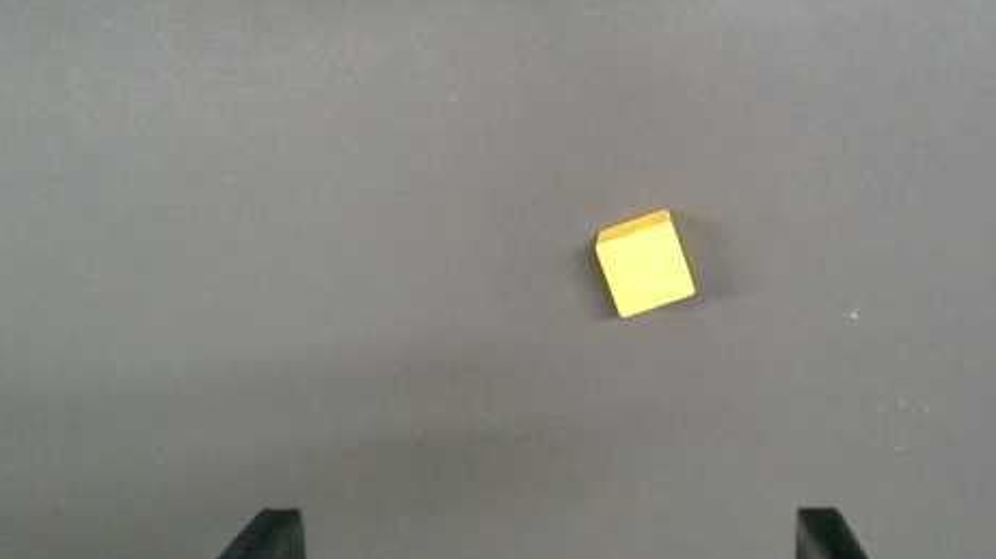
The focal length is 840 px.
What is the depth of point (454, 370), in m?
0.597
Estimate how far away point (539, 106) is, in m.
0.561
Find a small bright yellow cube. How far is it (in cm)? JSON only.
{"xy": [638, 251], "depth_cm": 52.6}
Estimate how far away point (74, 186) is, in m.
0.585
